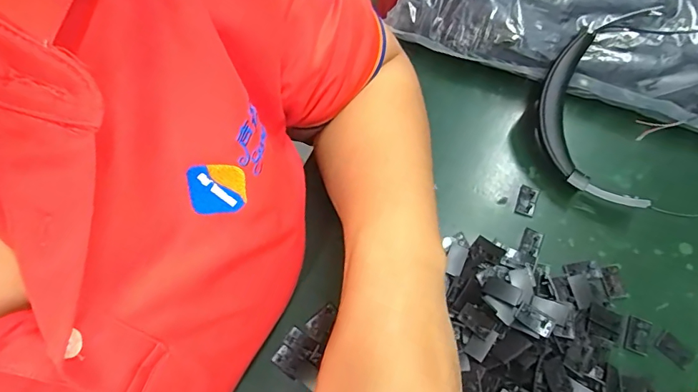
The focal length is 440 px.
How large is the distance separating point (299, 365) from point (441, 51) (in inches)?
11.66

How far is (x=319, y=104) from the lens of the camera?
260 mm

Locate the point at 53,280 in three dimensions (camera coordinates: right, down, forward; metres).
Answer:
(-0.105, 0.030, 0.156)

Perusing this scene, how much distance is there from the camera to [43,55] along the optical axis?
0.133 meters

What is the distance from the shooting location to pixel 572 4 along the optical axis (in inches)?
14.17

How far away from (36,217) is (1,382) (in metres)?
0.068

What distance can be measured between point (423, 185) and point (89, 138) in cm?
17.1

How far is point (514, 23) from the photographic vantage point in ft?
1.226

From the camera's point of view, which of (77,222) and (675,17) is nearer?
(77,222)

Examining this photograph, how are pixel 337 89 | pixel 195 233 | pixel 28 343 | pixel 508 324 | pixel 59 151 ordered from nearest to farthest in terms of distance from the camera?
1. pixel 59 151
2. pixel 28 343
3. pixel 195 233
4. pixel 337 89
5. pixel 508 324

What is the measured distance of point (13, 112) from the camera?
0.135 m

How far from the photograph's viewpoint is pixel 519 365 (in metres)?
0.309

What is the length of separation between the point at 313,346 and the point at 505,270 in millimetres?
160

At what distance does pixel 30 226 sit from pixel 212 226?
0.070m

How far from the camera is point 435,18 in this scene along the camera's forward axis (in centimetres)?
39.4

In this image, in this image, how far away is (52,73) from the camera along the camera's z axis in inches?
5.30

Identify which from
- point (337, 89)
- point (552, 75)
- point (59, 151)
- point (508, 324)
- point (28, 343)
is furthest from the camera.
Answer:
point (552, 75)

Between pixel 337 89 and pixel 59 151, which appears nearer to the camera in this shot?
pixel 59 151

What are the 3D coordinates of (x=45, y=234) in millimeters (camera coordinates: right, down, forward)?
(-104, 13, 150)

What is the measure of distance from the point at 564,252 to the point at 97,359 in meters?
0.329

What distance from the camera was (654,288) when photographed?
0.343 metres

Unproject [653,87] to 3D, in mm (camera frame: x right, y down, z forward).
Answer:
(256, -91, 368)

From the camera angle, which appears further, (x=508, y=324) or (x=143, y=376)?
(x=508, y=324)
